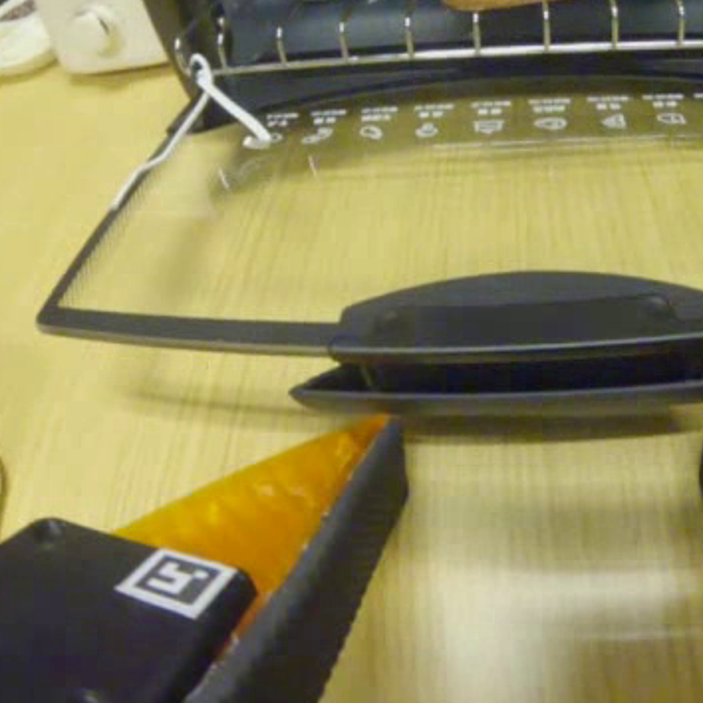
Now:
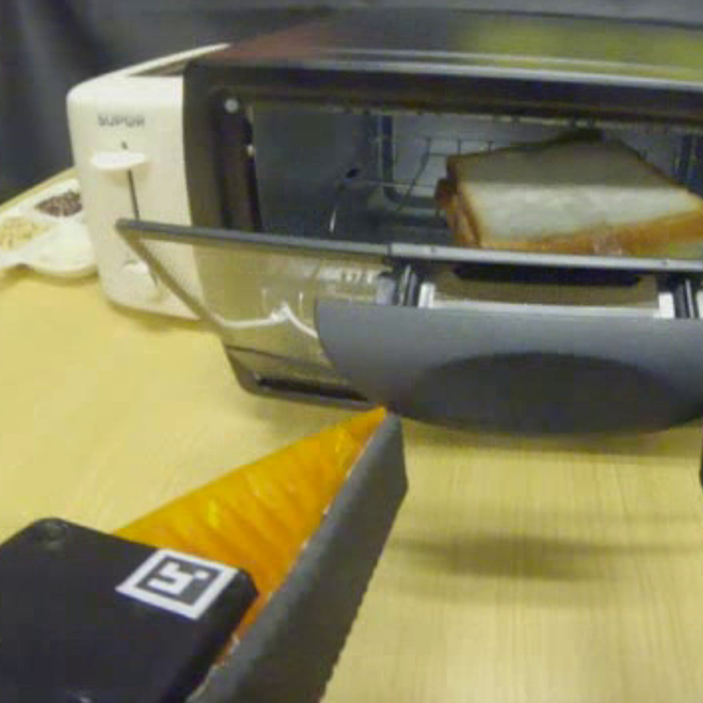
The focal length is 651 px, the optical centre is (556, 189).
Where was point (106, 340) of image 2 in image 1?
[66, 114]
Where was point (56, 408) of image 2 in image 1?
[15, 189]
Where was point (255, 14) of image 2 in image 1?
out of view
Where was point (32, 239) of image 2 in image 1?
out of view
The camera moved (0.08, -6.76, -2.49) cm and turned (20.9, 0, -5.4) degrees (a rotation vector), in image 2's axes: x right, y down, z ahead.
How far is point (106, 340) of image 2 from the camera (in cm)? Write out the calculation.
In image 1: (66, 114)
Lens distortion: too large to triangulate
Depth by eye: about 29.5 cm
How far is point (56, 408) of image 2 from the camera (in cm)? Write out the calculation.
In image 1: (15, 189)
Lens distortion: too large to triangulate
Depth by eye: about 23.0 cm
